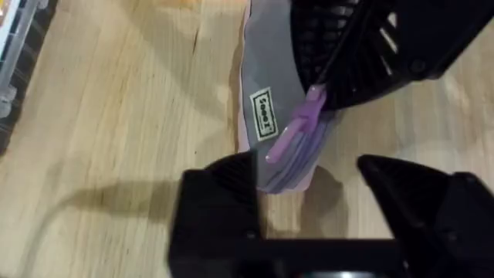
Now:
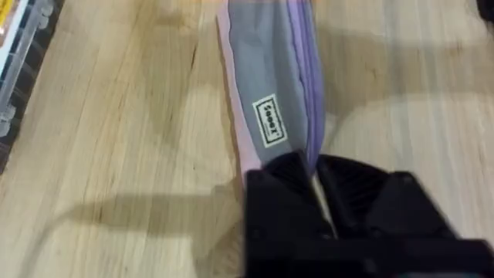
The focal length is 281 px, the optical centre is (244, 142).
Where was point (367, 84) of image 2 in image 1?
hidden
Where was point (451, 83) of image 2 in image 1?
[459, 71]
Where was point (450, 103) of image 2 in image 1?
[457, 91]
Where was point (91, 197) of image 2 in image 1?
[92, 178]
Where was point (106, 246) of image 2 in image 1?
[107, 228]
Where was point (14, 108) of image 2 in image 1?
[14, 89]
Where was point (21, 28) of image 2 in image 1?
[21, 7]
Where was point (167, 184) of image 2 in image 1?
[169, 168]
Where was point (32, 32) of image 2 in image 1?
[32, 11]
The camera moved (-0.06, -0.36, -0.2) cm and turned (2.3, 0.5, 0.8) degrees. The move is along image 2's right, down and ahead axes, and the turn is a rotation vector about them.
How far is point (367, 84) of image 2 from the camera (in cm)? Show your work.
In image 1: hidden, so can't triangulate
Estimated depth: about 32.8 cm
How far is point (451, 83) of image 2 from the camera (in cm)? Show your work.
In image 1: (459, 71)
Lens distortion: small
Corrected for the turn = (459, 71) rotated by (-2.3, -0.5, -0.8) degrees = (452, 80)
Parallax in y = 80 - 83 = -3 px, too small to triangulate
Estimated depth: about 35.2 cm
